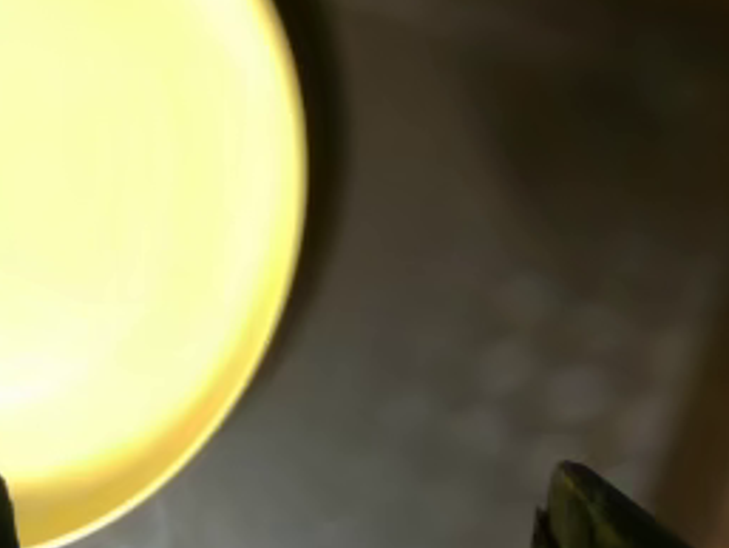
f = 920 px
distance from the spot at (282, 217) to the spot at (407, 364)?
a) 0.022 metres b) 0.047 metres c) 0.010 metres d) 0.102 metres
b
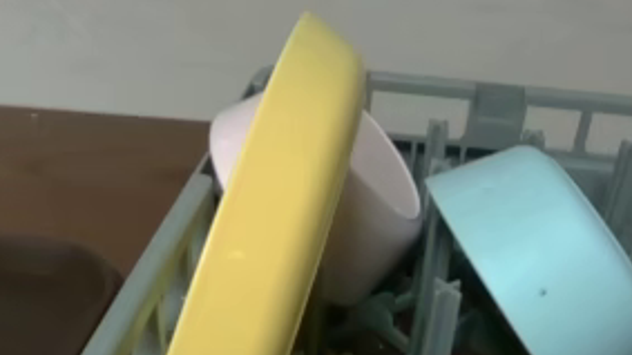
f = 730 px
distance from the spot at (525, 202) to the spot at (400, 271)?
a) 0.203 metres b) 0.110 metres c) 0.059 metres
b
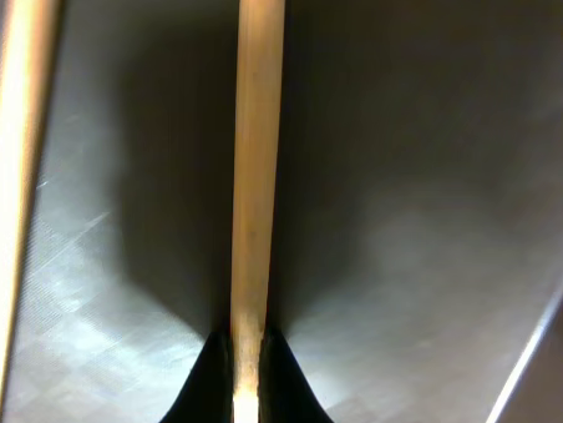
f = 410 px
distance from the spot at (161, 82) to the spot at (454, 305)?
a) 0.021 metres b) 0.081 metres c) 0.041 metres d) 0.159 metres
b
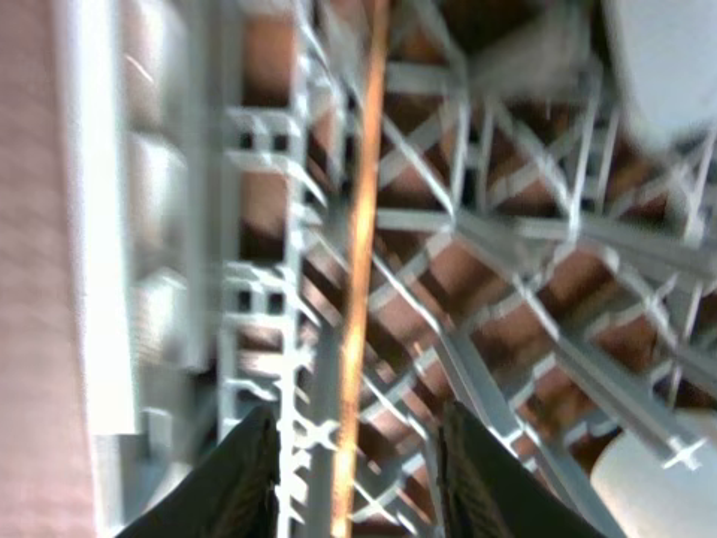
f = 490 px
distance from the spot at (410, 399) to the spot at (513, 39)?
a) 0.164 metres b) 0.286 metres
a
